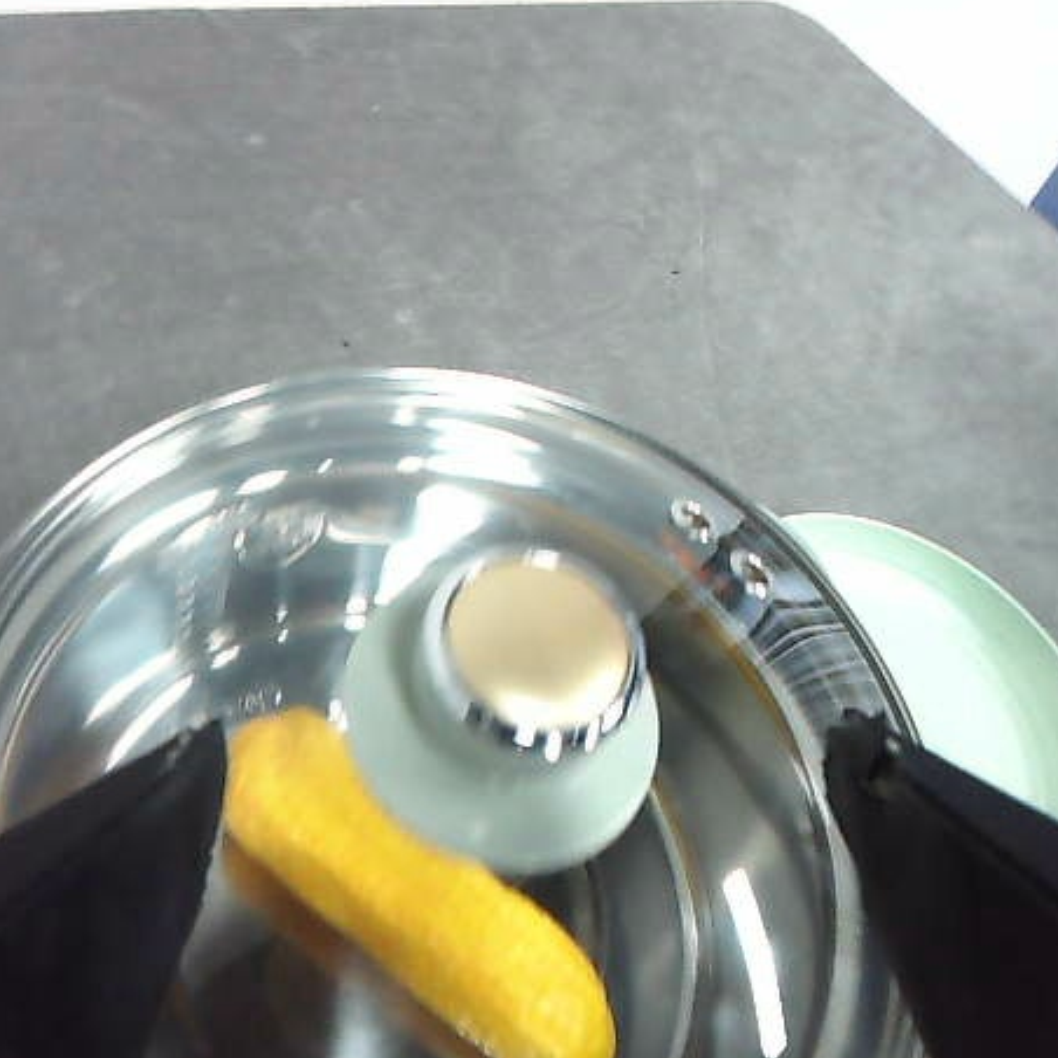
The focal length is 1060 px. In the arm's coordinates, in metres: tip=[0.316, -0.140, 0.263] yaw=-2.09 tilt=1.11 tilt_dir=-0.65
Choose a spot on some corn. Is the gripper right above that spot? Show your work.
Corn: pixel (408, 897)
Going straight down, the gripper lands: below the picture
Offset right in the picture ≈ 0.010 m
Offset up in the picture ≈ 0.048 m
Picture right, in the arm's axes = (cos(yaw), sin(yaw)) = (cos(-2.09), sin(-2.09)) = (-0.496, -0.868)
Picture up, in the arm's axes = (-sin(yaw), cos(yaw)) = (0.868, -0.496)
Move = offset right × picture right + offset up × picture up = 0.010 × (-0.496, -0.868) + 0.048 × (0.868, -0.496) = (0.037, -0.032) m
Goal = tip + move = (0.316, -0.140) + (0.037, -0.032) = (0.353, -0.172) m
Length of the move = √(0.037² + (-0.032)²) = 0.049 m
Lined up (within 0.02 m)? 0.049 ≥ 0.02, so no
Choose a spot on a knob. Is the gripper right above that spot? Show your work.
Knob: pixel (525, 677)
Going straight down, the gripper lands: below the picture
Offset right in the picture ≈ 0.014 m
Offset up in the picture ≈ 0.048 m
Picture right, in the arm's axes = (cos(yaw), sin(yaw)) = (cos(-2.09), sin(-2.09)) = (-0.496, -0.868)
Picture up, in the arm's axes = (-sin(yaw), cos(yaw)) = (0.868, -0.496)
Move = offset right × picture right + offset up × picture up = 0.014 × (-0.496, -0.868) + 0.048 × (0.868, -0.496) = (0.035, -0.036) m
Goal = tip + move = (0.316, -0.140) + (0.035, -0.036) = (0.351, -0.176) m
Length of the move = √(0.035² + (-0.036)²) = 0.050 m
Lined up (within 0.02 m)? 0.050 ≥ 0.02, so no
